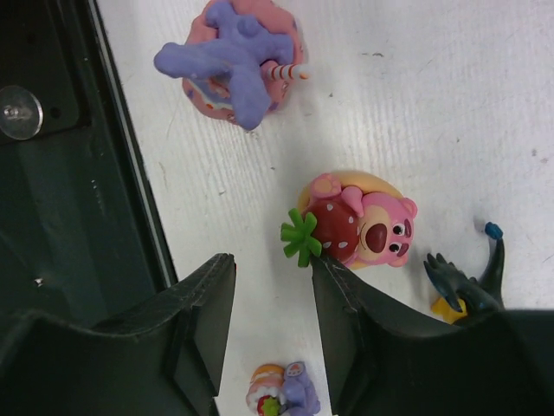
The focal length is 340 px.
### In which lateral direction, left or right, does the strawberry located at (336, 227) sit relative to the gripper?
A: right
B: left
A

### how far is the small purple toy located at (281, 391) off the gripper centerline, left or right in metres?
right by 0.007 m

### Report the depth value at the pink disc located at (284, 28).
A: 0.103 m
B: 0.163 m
B

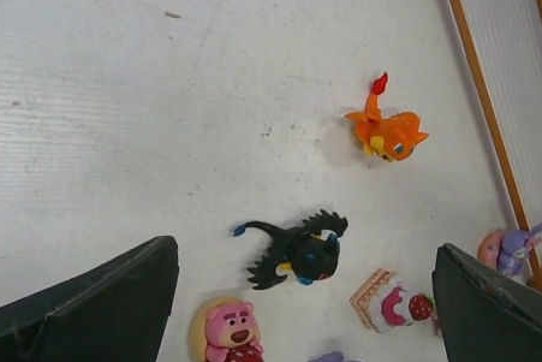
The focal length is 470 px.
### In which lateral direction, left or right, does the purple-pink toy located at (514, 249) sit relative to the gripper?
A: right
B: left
A

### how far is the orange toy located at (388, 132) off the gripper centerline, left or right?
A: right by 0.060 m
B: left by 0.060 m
A

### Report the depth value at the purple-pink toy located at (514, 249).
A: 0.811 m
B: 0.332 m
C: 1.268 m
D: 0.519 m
D

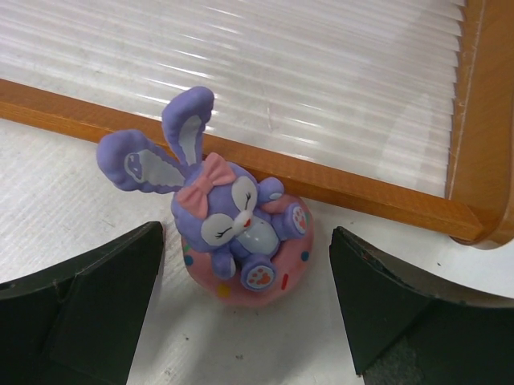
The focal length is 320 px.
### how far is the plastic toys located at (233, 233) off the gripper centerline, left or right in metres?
left by 0.003 m

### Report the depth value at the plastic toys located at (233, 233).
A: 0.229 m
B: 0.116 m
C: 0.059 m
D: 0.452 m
B

